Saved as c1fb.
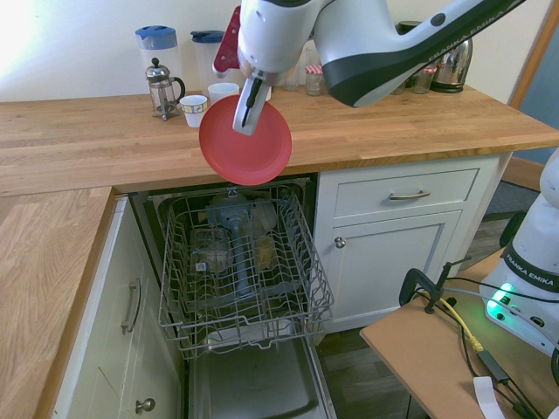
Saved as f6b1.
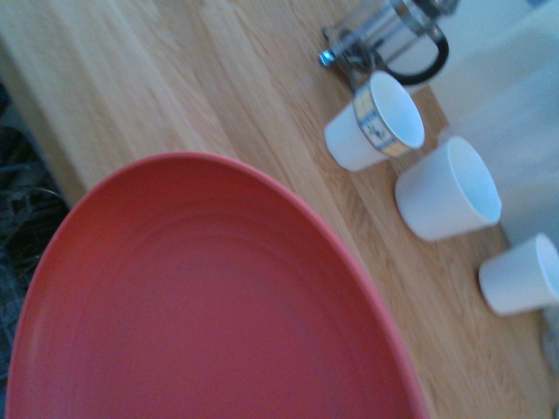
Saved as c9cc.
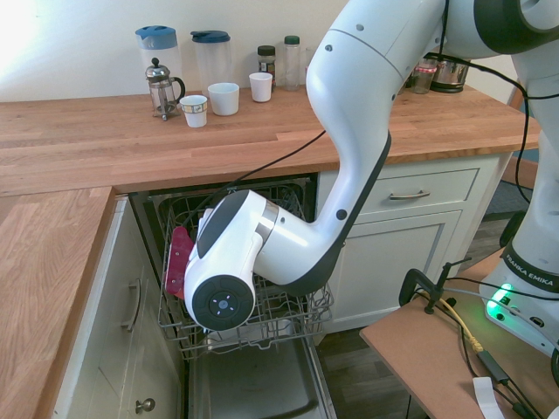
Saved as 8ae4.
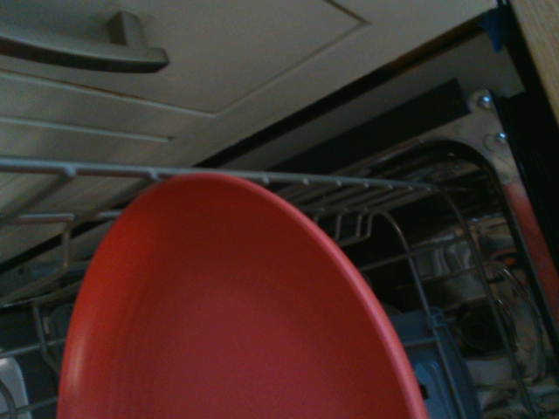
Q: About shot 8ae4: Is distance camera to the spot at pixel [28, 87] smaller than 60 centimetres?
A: Yes
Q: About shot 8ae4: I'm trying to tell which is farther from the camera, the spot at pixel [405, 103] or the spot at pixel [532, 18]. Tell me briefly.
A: The spot at pixel [405, 103].
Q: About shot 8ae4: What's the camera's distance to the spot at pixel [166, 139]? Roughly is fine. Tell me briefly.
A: Somewhere near 41 centimetres.
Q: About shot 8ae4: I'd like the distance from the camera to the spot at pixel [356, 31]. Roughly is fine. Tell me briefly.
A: Around 32 centimetres.
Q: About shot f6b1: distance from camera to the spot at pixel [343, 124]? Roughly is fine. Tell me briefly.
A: Around 54 centimetres.
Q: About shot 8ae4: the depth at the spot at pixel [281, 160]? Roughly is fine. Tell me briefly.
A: About 49 centimetres from the camera.
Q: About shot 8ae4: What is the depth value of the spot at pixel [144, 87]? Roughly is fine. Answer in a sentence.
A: I'd say 31 centimetres.
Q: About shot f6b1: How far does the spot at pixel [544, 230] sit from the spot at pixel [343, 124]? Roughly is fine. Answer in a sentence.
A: That's roughly 43 centimetres.
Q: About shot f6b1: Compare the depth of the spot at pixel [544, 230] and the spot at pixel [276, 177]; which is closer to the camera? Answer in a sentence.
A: The spot at pixel [276, 177] is nearer the lens.
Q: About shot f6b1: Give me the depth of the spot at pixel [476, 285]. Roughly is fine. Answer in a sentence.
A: That's 67 centimetres.
